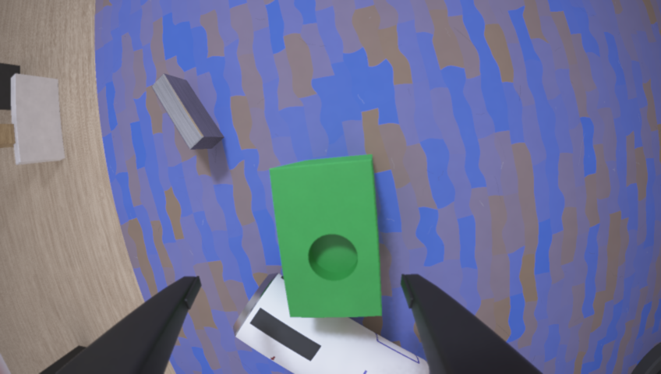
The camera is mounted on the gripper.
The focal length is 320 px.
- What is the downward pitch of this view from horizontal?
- 79 degrees
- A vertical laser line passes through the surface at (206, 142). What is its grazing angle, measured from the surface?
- 0 degrees
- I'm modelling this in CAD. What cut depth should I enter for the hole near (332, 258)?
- 1.0 centimeters
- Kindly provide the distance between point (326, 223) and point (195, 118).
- 11.9 centimeters
